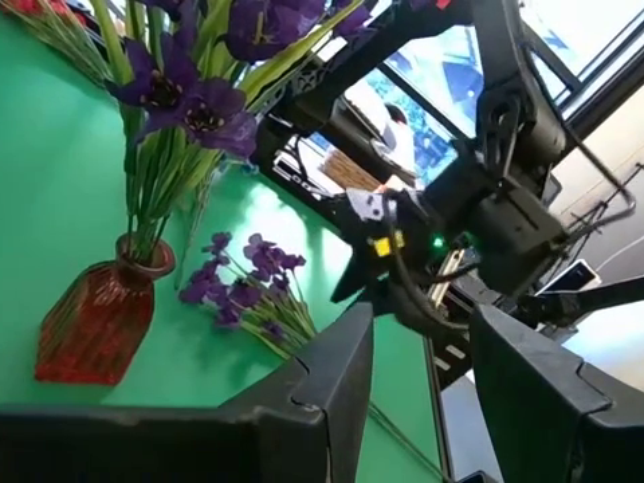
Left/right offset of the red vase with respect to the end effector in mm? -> To line the gripper up with the red vase, it needs to move 186mm left.
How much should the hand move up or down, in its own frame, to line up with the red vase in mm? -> To bring the jaws onto the red vase vertically in the wrist view, the gripper should travel 86mm down.
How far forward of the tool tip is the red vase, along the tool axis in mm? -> Ignoring sideways offset, the red vase is ahead of the fingertips along the gripper's axis by 141mm.
